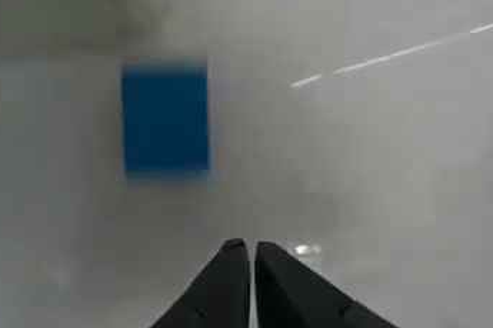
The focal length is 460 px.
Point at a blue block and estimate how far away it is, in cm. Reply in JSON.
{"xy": [166, 121], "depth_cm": 15.5}
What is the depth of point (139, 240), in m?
0.183
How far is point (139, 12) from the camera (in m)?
0.179
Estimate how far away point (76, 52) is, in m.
0.179
